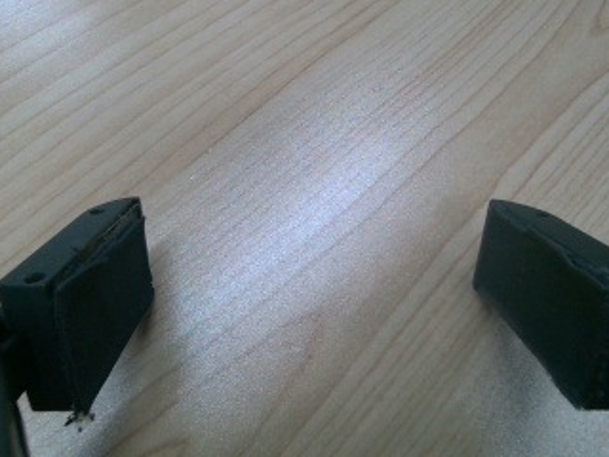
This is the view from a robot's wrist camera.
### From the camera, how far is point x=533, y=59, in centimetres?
13.9 centimetres.

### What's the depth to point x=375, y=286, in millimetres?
104 millimetres.

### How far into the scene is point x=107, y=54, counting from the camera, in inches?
5.1 inches.

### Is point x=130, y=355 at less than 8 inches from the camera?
Yes.

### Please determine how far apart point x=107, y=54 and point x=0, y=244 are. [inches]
2.7 inches.

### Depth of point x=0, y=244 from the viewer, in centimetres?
10.1 centimetres.

